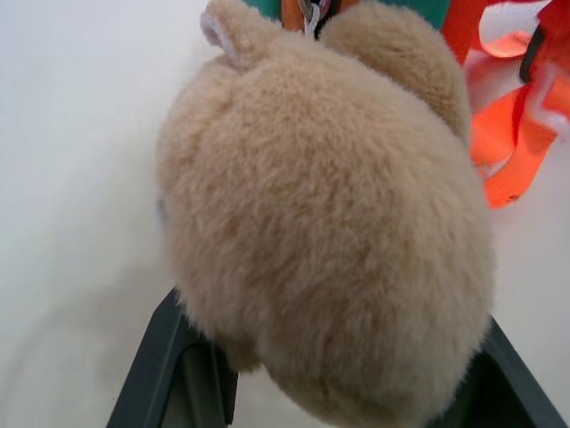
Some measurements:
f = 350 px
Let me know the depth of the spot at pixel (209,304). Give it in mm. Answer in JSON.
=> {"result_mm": 60}
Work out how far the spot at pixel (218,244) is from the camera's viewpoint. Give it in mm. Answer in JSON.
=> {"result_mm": 57}
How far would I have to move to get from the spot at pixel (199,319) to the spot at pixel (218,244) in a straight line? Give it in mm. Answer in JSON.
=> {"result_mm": 15}
